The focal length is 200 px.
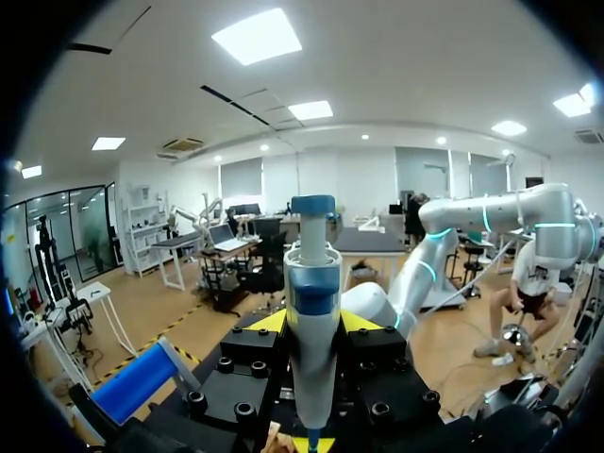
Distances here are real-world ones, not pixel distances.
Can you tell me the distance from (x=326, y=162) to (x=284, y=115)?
230.5cm

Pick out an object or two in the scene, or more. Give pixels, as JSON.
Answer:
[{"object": "blue-and-white pipette", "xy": [311, 320]}]

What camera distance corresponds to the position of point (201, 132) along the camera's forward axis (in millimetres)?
2875

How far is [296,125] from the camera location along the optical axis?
3.428 m

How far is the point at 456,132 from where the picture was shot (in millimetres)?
2754

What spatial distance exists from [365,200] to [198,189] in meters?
4.740

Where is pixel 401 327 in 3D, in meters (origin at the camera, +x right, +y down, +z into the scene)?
(0.193, 0.195, 0.369)

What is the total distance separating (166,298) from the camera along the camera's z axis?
7.648ft

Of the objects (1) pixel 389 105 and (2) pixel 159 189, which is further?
(2) pixel 159 189

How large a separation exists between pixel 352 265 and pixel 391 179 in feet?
10.098

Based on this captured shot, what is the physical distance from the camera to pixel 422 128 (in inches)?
115.74

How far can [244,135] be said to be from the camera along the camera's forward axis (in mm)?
3622

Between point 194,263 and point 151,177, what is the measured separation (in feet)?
7.920

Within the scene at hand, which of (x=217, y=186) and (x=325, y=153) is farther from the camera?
(x=217, y=186)

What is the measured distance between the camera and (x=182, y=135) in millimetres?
2737

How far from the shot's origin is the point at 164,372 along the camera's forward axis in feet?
0.783

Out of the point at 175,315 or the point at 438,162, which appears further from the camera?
the point at 438,162

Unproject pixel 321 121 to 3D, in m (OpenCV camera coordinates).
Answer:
(0.178, -2.099, 3.235)
